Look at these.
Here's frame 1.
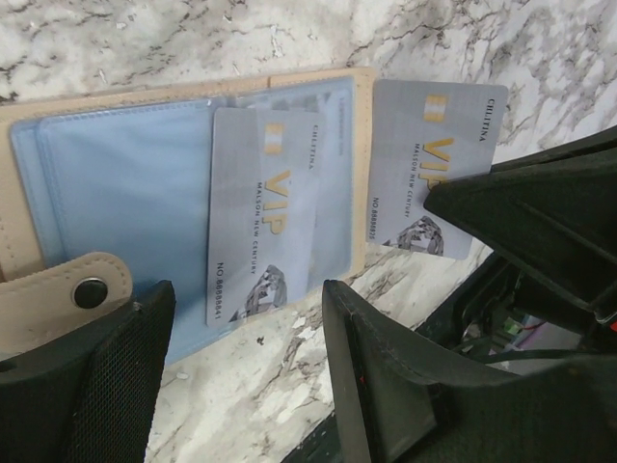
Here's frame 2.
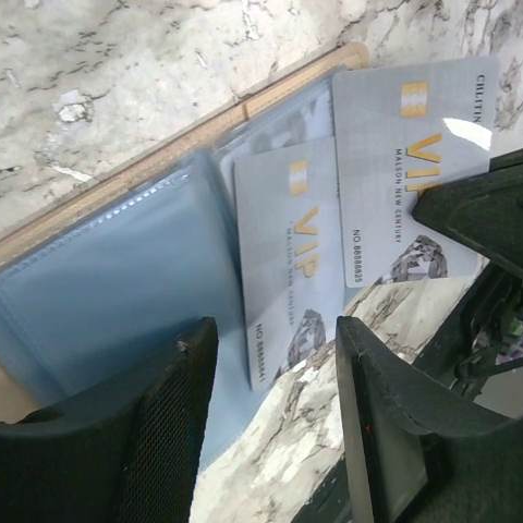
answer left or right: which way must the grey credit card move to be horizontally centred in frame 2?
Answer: Left
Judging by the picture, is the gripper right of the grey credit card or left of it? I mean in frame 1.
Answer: Left
